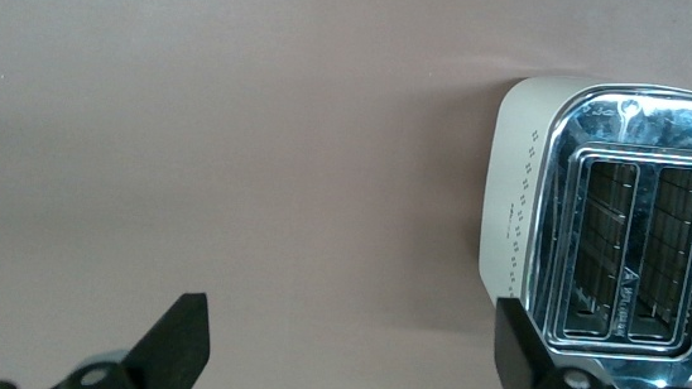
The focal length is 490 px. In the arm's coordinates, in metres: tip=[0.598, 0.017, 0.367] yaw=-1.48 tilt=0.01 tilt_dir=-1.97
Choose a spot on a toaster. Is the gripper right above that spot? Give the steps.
Toaster: pixel (614, 181)
Spot straight below the gripper: (370, 143)
Gap right in the picture: about 0.186 m
Gap up in the picture: about -0.008 m
Picture right, in the arm's axes = (cos(yaw), sin(yaw)) = (cos(-1.48), sin(-1.48)) = (0.091, -0.996)
Picture up, in the arm's axes = (-sin(yaw), cos(yaw)) = (0.996, 0.091)
Move = gap right * picture right + gap up * picture up = 0.186 * (0.091, -0.996) + (-0.008) * (0.996, 0.091) = (0.009, -0.186) m
Target = tip + move = (0.598, 0.017) + (0.009, -0.186) = (0.607, -0.169) m
Length of the move = sqrt(0.009^2 + (-0.186)^2) = 0.186 m
Lined up (within 0.02 m)? 0.186 >= 0.02, so no
